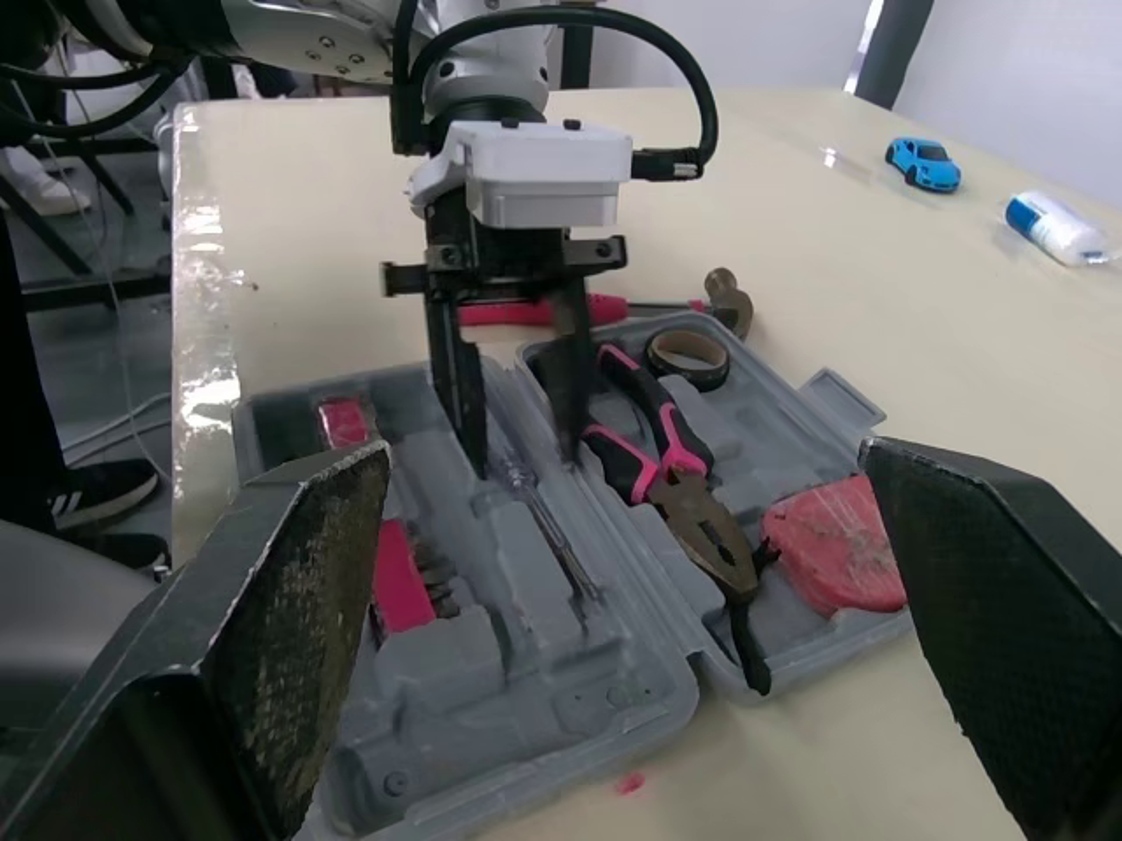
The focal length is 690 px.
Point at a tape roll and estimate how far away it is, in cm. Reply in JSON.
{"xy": [684, 356], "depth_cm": 35.7}
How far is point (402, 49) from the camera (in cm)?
24.6
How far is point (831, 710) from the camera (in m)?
0.221
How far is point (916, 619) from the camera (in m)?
0.088
